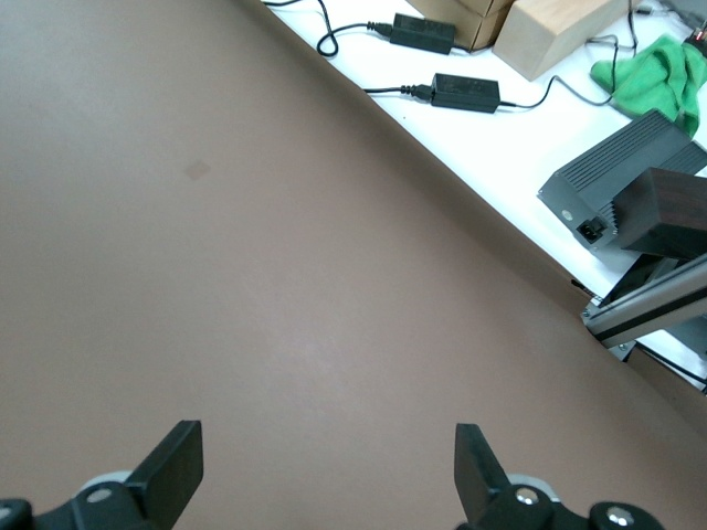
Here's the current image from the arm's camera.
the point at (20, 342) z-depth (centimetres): 46.4
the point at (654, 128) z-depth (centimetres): 62.4
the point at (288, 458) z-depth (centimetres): 44.3
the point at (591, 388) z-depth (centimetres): 50.4
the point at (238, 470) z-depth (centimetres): 43.4
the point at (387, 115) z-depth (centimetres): 64.5
